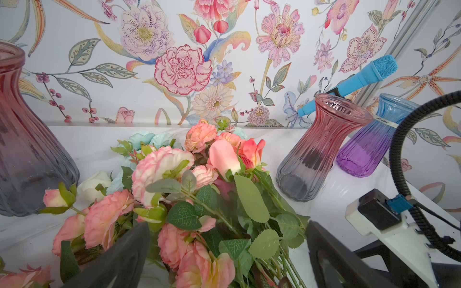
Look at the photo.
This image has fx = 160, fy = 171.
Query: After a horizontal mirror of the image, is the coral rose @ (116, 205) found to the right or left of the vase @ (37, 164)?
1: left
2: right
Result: 1
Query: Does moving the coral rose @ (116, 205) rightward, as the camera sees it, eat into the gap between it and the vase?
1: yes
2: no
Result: 2
